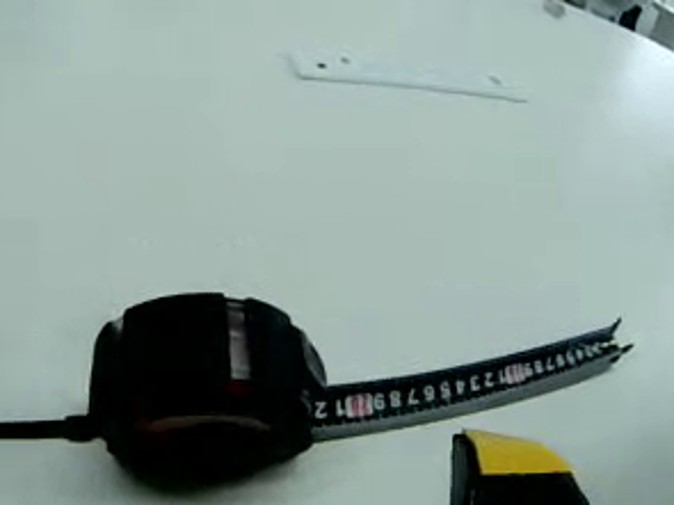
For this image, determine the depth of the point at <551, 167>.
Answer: 17.7 inches
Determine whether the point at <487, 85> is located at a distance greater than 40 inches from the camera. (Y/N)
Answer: N
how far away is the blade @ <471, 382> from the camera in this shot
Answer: 10.0 inches
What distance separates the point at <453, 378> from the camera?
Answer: 9.9 inches
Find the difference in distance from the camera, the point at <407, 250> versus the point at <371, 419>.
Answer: 3.6 inches
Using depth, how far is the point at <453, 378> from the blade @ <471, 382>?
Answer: 0.5 inches
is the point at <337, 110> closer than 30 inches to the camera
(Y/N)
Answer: Y
